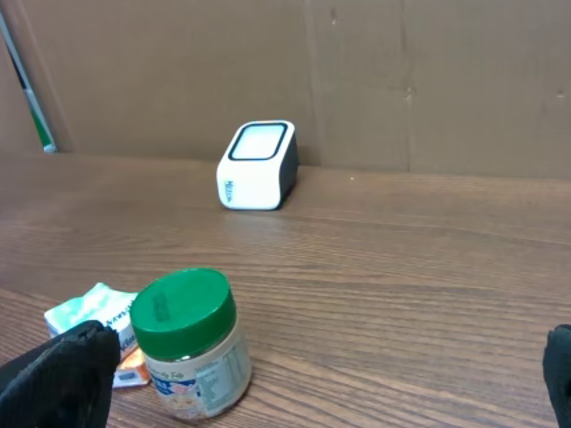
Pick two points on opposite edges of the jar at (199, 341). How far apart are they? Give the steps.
True size ≈ 6.0 cm
Edges: (145, 360), (240, 328)
Apparent size = √((240 - 145)² + (360 - 328)²) = 100 px
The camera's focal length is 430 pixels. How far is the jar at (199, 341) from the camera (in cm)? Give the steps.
Distance from the camera = focal length · true size / apparent size = 430 · 6.0 / 100 = 25.8 cm
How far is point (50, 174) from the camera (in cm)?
81.1
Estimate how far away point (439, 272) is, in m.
0.420
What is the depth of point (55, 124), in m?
0.965
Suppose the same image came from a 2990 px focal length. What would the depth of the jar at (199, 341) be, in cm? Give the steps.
Distance from the camera = focal length · true size / apparent size = 2990 · 6.0 / 100 = 179.4 cm
